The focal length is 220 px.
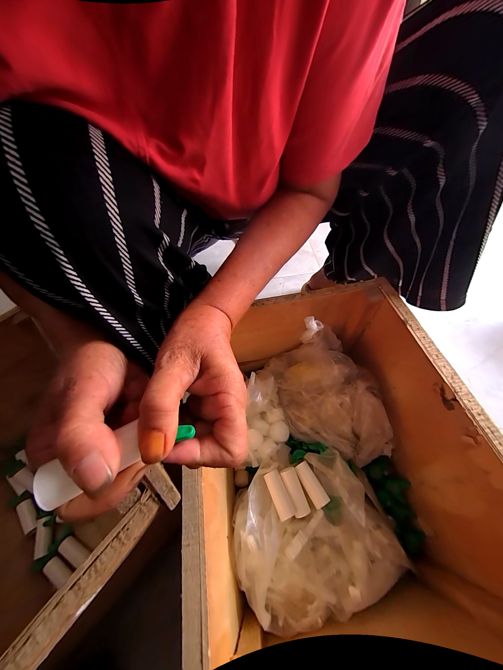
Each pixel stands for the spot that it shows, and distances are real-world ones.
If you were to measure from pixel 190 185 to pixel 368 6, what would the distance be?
0.14 m

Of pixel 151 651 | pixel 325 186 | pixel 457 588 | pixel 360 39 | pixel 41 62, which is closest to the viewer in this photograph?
pixel 41 62

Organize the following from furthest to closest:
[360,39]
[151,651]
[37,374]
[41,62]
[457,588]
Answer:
1. [37,374]
2. [151,651]
3. [457,588]
4. [360,39]
5. [41,62]

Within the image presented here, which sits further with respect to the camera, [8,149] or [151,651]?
[151,651]

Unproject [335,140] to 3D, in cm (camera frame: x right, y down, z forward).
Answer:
(7.3, -16.8, 18.8)

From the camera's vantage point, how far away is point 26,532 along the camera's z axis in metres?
0.39

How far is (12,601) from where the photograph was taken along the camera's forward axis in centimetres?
31.8

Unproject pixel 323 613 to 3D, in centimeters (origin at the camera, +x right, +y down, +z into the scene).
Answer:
(8.5, 32.9, 25.7)

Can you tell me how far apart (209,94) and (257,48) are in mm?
35

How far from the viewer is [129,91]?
0.421 feet

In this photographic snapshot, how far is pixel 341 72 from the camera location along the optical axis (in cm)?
14.5

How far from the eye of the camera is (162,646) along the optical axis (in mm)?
323

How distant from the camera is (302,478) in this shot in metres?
0.32

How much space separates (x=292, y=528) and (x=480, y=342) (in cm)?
63.0

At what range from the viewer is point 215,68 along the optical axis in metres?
0.12

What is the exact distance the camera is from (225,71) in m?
0.12

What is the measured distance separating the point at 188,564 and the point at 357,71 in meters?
0.38

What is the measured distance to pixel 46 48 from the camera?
10.2 cm

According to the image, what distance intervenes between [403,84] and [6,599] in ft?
2.62

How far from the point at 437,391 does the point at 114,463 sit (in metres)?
0.32

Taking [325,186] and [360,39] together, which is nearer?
[360,39]

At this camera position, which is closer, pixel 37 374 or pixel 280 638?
pixel 280 638

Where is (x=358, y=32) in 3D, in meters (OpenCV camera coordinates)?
(0.064, -0.181, 0.130)
